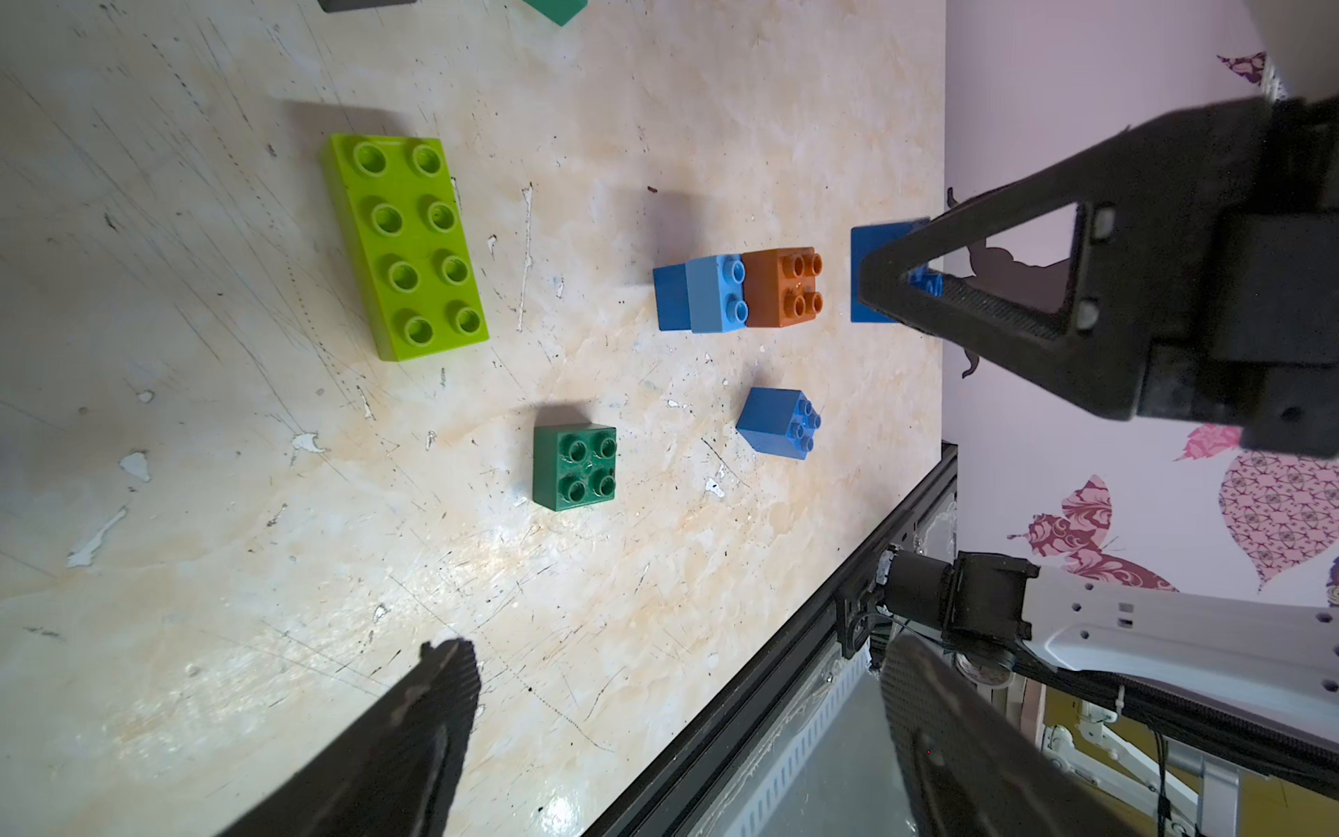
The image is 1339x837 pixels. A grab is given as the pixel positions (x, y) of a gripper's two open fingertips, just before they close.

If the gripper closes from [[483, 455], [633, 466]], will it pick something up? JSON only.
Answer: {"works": true}

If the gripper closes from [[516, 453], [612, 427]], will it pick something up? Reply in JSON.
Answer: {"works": true}

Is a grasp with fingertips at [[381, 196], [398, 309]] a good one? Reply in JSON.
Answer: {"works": false, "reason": "too_narrow"}

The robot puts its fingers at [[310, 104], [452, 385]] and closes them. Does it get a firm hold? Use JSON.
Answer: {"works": true}

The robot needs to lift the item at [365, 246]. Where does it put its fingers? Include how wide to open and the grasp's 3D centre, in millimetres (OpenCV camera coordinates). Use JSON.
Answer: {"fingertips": [[310, 265], [479, 247]], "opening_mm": 54, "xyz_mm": [-92, -47, 160]}

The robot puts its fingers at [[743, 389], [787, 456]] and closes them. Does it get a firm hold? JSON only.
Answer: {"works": true}

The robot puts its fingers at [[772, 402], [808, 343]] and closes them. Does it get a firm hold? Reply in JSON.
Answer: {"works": false, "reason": "finger_hits_object"}

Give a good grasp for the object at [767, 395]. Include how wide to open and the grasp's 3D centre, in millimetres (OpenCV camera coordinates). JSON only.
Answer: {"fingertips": [[745, 472], [783, 370]], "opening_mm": 76, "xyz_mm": [61, 11, 316]}

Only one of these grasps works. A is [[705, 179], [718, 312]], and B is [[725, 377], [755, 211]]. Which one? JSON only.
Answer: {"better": "B", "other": "finger_hits_object"}

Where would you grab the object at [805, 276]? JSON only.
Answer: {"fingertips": [[737, 229], [744, 352]]}

